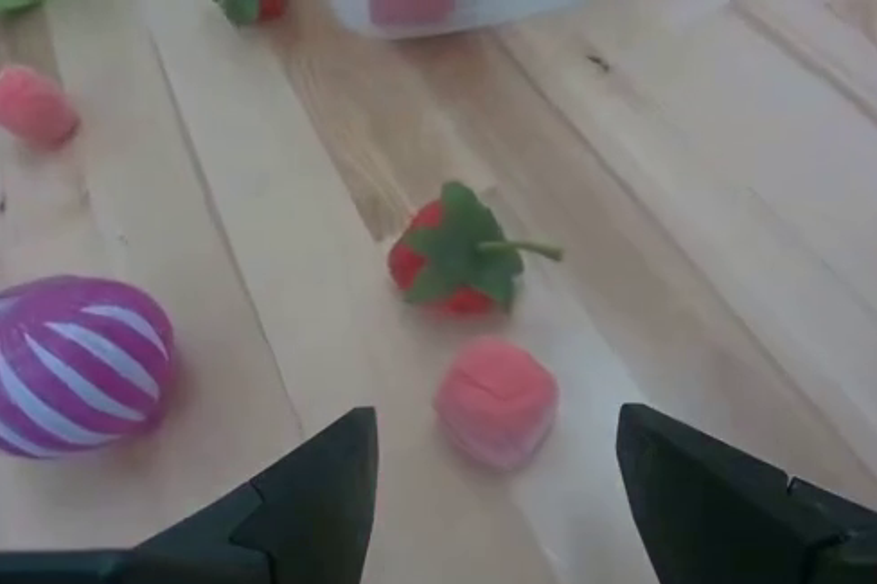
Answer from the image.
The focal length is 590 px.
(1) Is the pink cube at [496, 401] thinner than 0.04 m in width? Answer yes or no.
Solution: yes
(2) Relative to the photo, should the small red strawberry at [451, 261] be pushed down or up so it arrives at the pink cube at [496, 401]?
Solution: down
